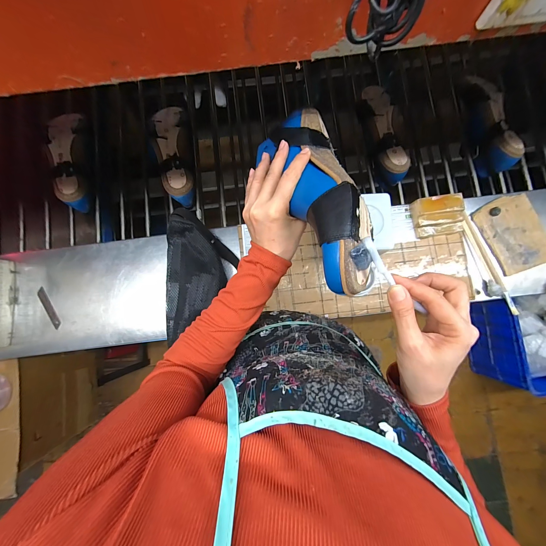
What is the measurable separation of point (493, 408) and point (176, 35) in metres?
1.851

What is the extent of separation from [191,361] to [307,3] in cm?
35.9

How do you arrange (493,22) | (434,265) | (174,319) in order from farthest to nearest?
(434,265), (174,319), (493,22)

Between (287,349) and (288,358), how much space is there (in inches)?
3.01

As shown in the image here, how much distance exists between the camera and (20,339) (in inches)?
23.52

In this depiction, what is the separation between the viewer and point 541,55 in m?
0.662

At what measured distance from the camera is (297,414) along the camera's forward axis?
0.179 m

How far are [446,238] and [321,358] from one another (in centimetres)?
49.8

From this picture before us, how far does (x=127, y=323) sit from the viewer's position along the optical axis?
0.569 metres

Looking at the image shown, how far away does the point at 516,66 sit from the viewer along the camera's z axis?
2.334ft

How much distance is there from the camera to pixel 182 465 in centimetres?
15.3

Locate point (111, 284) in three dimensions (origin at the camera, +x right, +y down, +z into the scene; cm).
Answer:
(-36.6, 2.6, 57.4)

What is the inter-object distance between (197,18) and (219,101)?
4.304 ft

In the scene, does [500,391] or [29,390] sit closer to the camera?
[29,390]

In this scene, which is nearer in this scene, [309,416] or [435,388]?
[309,416]

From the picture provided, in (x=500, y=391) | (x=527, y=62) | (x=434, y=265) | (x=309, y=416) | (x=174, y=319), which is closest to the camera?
(x=309, y=416)

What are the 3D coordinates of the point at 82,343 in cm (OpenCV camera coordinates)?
(-43.1, 16.0, 57.2)

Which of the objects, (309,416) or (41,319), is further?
(41,319)

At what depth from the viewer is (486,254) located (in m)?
0.570

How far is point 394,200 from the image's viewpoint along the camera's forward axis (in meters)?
0.653

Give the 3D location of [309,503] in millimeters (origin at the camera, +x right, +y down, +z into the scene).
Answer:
(21, 130, 143)

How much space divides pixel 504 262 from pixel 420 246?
0.192 metres

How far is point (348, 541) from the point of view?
0.129 meters
